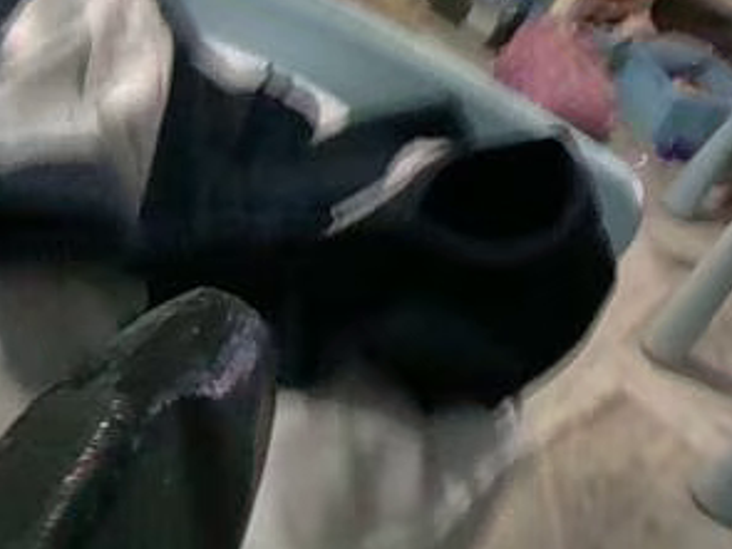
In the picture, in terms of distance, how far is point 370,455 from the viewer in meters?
0.398

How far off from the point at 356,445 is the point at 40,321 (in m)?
0.123

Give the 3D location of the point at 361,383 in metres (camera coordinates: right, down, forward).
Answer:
(-0.001, 0.042, 0.388)

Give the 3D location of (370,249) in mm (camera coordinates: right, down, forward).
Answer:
(3, -9, 351)

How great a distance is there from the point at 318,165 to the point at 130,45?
10.8 cm

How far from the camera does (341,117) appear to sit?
2.050 ft

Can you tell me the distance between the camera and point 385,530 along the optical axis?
1.319ft

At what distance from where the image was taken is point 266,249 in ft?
1.143

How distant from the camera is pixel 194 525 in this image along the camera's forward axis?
0.085m

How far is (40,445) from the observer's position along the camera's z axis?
72mm

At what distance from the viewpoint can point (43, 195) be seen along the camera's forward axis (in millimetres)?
350

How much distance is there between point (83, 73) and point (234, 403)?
355 mm

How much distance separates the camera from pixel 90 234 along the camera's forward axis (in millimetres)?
355

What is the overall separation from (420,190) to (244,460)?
10.84 inches

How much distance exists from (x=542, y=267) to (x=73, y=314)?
167 mm

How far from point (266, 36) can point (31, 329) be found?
334 millimetres

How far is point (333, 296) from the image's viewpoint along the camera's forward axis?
1.189ft

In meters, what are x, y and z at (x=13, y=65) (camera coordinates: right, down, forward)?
(-0.135, -0.081, 0.411)
